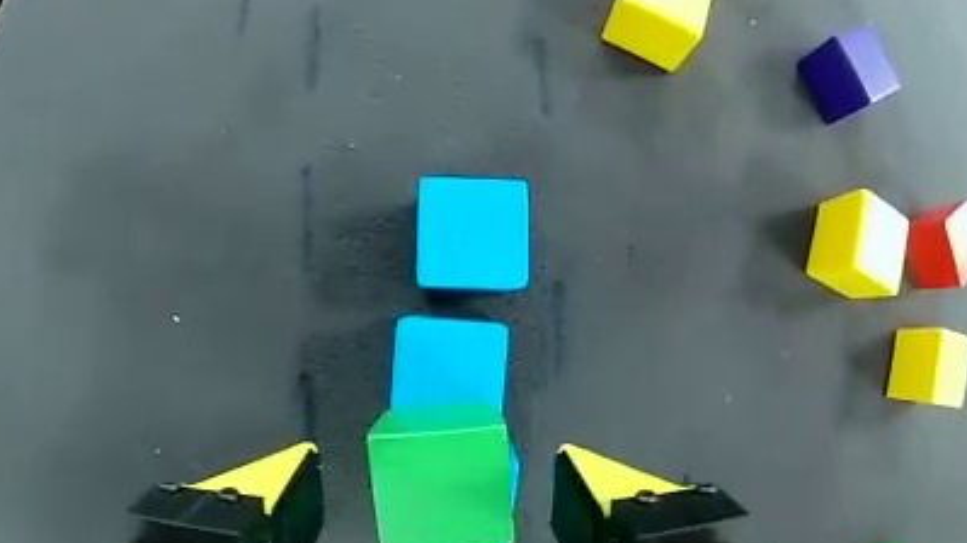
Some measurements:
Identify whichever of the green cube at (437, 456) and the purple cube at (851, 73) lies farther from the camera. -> purple cube
